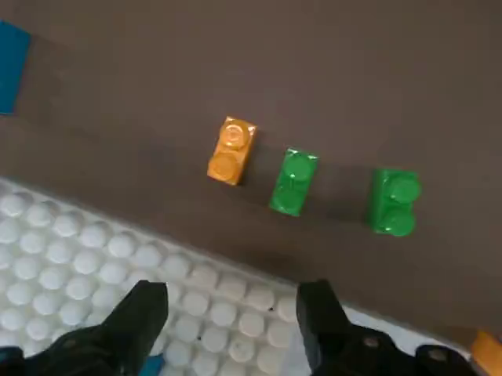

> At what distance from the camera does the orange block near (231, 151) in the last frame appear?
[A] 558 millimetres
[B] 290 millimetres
B
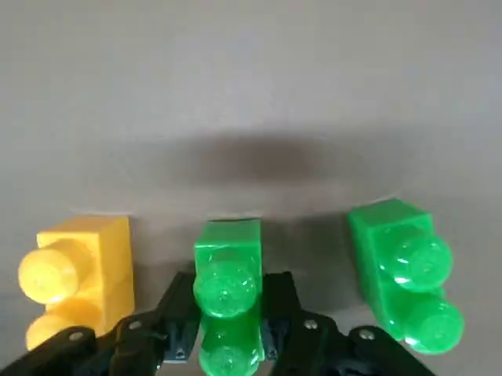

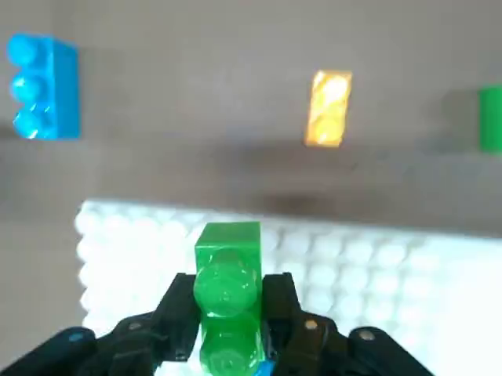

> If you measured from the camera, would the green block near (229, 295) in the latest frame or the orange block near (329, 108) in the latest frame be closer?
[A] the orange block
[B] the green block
B
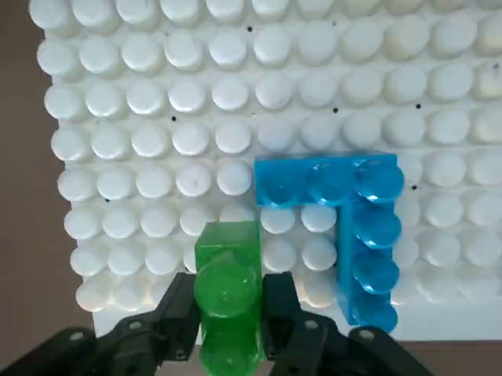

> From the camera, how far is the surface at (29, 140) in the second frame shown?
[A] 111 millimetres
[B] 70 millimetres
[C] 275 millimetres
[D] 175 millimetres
D
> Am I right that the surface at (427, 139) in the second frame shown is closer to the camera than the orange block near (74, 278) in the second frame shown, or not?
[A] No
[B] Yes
A
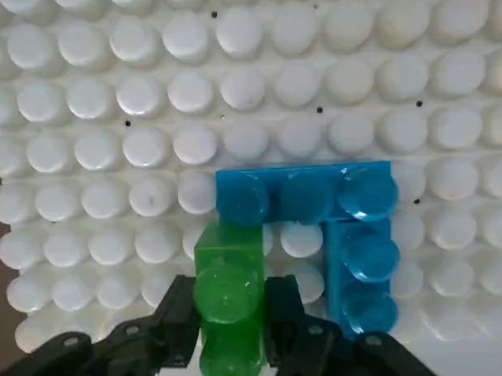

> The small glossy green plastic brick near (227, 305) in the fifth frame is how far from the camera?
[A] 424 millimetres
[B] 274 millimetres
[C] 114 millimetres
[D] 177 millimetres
C
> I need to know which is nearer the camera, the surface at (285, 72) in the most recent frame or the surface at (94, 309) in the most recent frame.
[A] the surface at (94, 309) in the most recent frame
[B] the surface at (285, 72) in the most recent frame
B
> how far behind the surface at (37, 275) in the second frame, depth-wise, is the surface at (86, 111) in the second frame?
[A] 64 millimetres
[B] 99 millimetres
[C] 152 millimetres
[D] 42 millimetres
D
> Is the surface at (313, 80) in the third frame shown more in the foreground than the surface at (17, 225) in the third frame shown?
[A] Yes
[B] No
A
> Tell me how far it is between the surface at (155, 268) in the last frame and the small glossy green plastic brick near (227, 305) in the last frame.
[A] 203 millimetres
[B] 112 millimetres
B
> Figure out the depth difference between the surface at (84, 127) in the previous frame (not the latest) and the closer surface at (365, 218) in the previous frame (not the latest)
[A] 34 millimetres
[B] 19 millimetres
A
